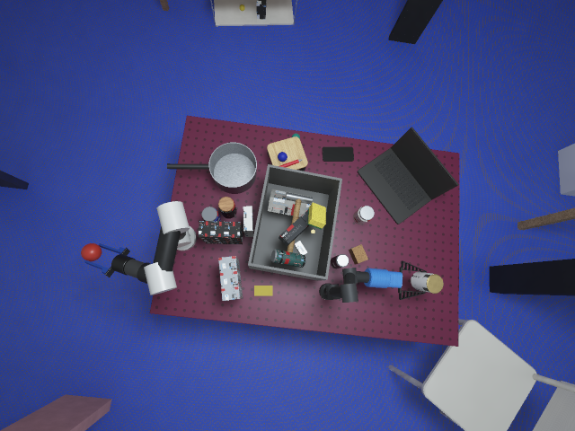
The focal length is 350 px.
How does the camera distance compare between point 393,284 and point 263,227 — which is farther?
point 263,227

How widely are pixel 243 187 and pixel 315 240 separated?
394mm

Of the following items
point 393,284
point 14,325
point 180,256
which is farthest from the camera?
point 14,325

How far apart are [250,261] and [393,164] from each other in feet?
2.731

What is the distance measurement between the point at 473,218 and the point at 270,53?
1.774 metres

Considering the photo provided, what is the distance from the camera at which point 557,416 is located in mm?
1430

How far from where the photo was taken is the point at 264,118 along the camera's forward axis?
2316 mm

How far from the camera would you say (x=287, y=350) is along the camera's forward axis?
6.663 ft

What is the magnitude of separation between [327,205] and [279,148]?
1.085 ft

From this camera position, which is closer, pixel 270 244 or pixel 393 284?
pixel 393 284

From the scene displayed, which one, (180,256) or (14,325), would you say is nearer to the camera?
(180,256)

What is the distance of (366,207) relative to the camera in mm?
1477

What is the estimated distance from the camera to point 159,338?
6.531 ft

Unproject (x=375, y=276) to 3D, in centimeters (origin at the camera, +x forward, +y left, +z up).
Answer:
(128.3, -32.7, -22.4)

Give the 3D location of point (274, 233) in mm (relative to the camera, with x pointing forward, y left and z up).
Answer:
(1529, 57, -81)

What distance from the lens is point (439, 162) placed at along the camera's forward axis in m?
1.445

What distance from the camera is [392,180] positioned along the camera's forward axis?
1612mm

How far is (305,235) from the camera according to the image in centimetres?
153.8

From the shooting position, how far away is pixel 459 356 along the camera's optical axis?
1.650m

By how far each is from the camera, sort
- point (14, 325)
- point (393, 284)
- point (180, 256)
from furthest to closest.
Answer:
point (14, 325) > point (180, 256) > point (393, 284)

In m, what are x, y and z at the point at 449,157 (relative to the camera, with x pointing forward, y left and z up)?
(1.673, -0.781, 0.279)

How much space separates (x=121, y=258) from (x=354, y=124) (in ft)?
5.691

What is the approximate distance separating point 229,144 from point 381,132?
127.3cm
